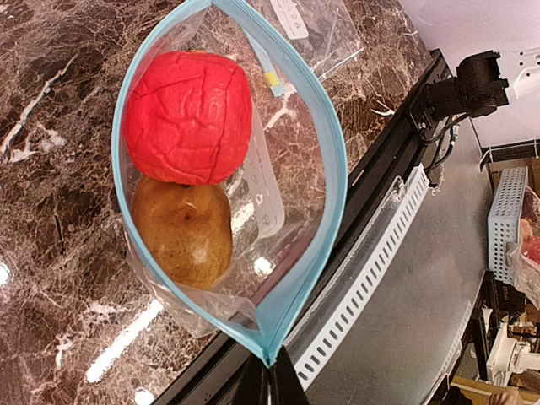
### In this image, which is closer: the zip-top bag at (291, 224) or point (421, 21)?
the zip-top bag at (291, 224)

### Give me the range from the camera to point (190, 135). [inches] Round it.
roughly 5 in

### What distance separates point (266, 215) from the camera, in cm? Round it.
roughly 24 cm

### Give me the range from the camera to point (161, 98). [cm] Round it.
roughly 11 cm

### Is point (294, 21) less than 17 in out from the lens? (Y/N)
Y

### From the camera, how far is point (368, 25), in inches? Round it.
roughly 14 in

